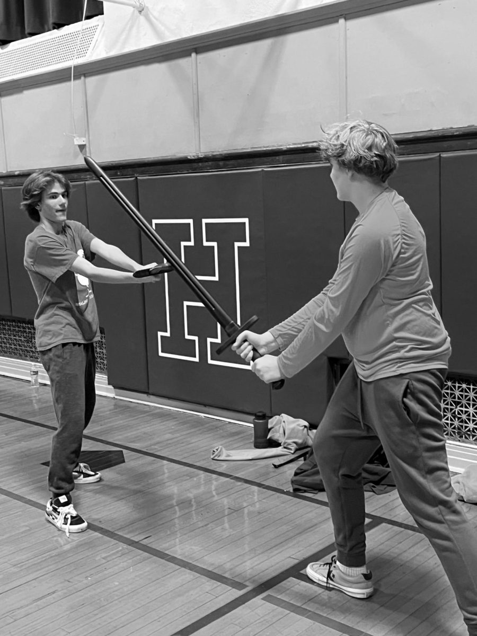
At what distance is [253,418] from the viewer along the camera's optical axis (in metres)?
4.67

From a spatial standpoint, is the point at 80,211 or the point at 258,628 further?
the point at 80,211

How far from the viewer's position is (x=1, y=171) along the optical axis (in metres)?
6.46

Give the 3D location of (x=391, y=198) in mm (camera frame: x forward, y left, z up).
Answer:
(2199, -474, 369)

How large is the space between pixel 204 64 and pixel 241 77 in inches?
13.8

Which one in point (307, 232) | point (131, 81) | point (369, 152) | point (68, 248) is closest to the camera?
point (369, 152)

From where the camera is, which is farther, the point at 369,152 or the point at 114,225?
the point at 114,225

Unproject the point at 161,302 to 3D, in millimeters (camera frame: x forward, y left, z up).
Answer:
(5113, 554, 109)

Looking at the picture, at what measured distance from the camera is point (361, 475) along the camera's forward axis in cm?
246

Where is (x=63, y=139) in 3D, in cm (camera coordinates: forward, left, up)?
(580, 142, 146)

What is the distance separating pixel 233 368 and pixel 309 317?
2.19m

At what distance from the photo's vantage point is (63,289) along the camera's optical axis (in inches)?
130

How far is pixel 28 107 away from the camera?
6.07m

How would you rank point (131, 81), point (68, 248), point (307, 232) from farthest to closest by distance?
1. point (131, 81)
2. point (307, 232)
3. point (68, 248)

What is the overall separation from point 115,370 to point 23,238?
1570 millimetres

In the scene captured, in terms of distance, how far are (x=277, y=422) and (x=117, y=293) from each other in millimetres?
1764

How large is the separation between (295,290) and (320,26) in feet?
4.96

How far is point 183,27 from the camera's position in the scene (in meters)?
4.69

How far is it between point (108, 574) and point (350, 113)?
8.85 ft

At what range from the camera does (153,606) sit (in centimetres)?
258

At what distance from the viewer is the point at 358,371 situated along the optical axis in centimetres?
229

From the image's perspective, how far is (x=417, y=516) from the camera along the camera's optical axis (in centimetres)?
213

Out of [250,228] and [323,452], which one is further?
[250,228]
